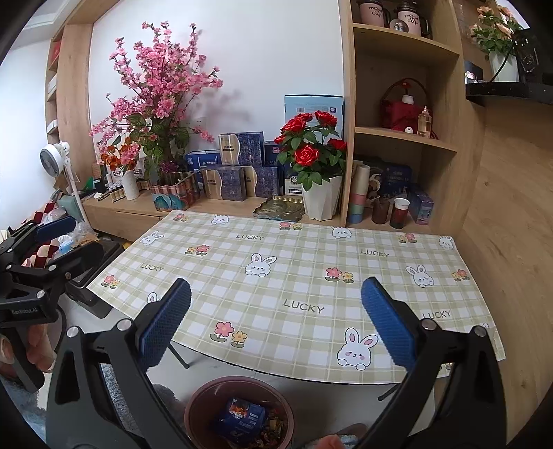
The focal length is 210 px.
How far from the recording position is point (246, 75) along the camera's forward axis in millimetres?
917

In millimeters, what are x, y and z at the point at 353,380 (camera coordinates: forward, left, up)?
(289, -139, -289)

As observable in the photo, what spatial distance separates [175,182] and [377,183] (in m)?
1.064

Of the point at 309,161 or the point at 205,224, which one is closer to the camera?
the point at 309,161

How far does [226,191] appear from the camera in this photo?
104.1cm

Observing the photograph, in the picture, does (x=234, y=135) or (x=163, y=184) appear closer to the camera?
(x=234, y=135)

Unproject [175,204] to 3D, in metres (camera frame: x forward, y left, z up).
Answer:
(0.956, 0.493, 0.081)

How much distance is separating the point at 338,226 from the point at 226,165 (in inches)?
23.91

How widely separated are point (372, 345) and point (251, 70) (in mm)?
1218

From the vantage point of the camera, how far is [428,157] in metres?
0.780

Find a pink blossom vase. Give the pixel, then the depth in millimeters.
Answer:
[131, 184], 1140 millimeters

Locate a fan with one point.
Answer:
(55,160)

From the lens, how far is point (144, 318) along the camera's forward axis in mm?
71

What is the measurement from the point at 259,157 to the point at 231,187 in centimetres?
20.4

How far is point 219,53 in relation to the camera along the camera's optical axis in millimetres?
872

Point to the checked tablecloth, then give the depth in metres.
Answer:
[294,268], 0.573 metres

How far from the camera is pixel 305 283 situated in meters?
0.524

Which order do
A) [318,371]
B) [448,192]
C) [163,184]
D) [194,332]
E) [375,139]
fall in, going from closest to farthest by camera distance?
1. [318,371]
2. [194,332]
3. [448,192]
4. [375,139]
5. [163,184]

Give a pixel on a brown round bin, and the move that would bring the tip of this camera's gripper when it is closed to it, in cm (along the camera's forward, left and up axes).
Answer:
(207, 398), offset (26.6, 18.6, -43.2)

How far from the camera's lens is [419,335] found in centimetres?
6.0

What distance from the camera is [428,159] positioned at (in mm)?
774

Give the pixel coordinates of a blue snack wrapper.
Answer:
(238, 415)

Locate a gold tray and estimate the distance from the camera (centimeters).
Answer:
(276, 210), 93.4 centimeters
